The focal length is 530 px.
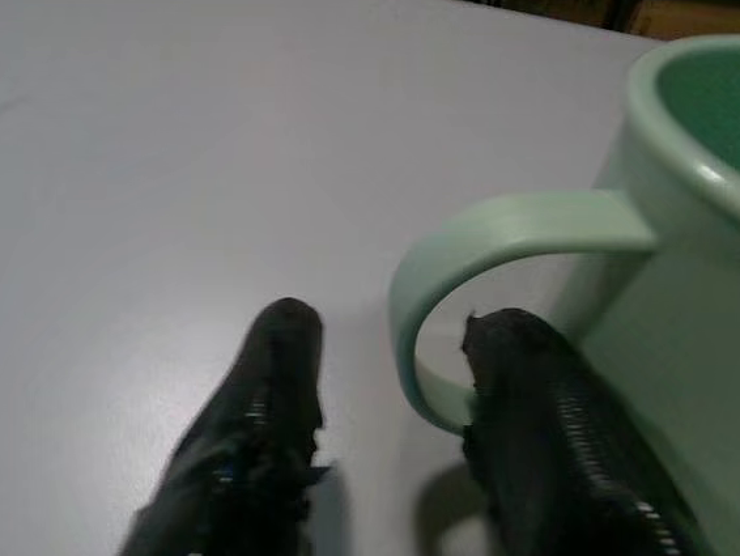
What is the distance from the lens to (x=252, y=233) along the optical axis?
17.2 cm

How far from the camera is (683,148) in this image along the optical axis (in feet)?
0.25

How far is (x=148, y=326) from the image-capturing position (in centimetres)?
13.9

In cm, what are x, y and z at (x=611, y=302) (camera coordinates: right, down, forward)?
(3.9, 0.4, 8.8)

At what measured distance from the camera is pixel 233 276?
15.6 centimetres

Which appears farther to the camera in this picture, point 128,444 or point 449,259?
point 128,444

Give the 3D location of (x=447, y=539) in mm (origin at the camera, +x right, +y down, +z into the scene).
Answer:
(16, 54, 109)

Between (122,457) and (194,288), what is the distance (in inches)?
2.06

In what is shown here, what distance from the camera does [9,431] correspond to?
115 mm

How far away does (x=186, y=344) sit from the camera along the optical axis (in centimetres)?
13.6

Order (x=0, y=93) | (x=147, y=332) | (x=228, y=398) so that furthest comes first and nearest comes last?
(x=0, y=93) → (x=147, y=332) → (x=228, y=398)

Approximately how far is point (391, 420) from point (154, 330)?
6.6 cm

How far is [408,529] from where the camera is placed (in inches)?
4.29

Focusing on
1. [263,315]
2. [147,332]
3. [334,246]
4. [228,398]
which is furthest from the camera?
[334,246]

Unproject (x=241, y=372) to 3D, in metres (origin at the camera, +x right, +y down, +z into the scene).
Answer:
(-0.019, 0.014, 0.078)

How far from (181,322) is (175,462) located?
7.7 centimetres

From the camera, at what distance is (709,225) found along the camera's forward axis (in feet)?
0.24

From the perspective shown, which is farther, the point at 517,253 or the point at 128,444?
the point at 128,444

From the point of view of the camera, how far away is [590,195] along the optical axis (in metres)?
0.08

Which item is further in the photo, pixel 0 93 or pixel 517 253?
pixel 0 93

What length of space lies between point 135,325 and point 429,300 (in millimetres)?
89

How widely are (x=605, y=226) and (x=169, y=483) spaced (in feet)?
0.23

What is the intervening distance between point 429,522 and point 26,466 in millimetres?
85
